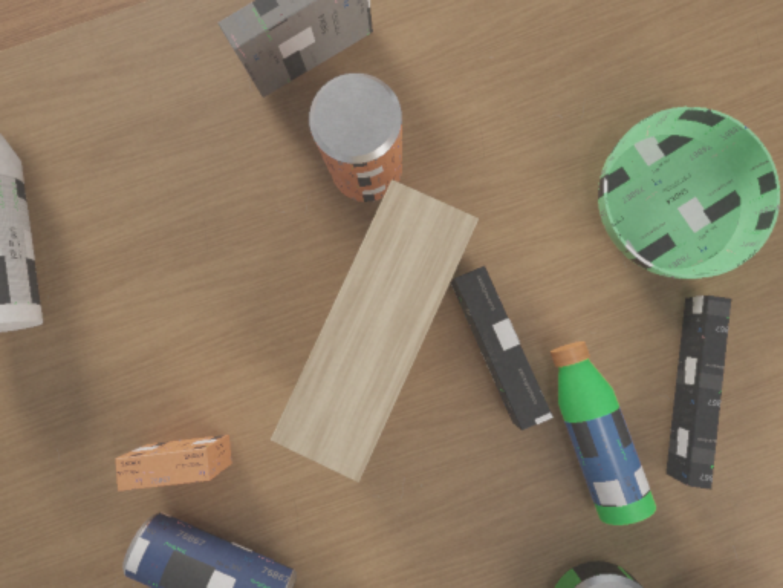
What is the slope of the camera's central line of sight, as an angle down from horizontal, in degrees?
86
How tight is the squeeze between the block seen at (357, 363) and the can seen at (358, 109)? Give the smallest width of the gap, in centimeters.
3.1
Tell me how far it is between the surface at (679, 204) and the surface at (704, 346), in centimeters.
13.2
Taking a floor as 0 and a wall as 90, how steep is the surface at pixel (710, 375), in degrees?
0
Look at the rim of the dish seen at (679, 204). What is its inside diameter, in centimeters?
14.2
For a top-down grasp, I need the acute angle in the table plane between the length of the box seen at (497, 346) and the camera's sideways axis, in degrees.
67
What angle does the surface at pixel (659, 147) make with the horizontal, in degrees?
0
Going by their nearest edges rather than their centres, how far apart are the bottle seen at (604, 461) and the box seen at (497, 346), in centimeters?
1.2
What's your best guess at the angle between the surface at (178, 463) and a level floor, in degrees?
0
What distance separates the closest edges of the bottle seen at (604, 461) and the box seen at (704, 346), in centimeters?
2.6
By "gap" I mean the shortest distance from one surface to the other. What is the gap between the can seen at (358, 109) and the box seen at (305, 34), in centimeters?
7.6
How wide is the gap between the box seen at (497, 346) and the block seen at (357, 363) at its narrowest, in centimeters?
0.6
